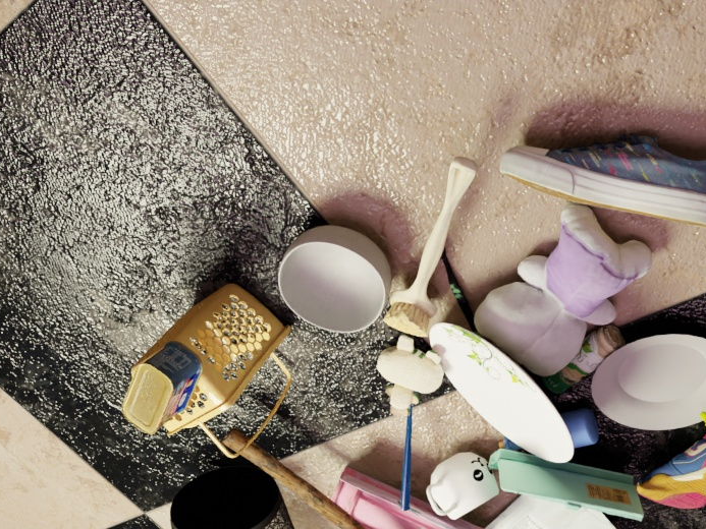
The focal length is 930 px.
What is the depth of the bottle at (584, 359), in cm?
113.2
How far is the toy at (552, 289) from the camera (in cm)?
106.0
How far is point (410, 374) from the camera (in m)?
1.18
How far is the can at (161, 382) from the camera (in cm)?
106.6
